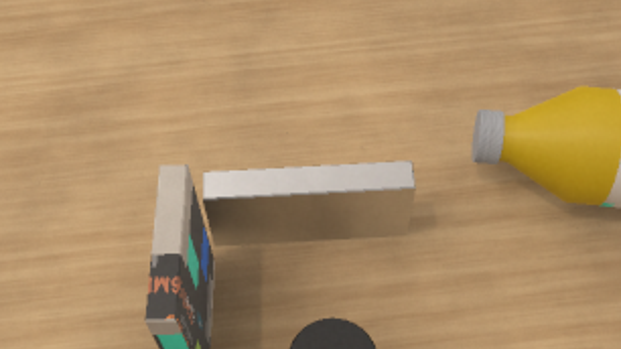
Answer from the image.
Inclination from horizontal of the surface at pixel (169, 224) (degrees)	0
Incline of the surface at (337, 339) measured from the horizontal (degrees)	0
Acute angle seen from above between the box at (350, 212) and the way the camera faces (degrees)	88
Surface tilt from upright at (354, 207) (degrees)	0
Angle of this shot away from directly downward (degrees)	32
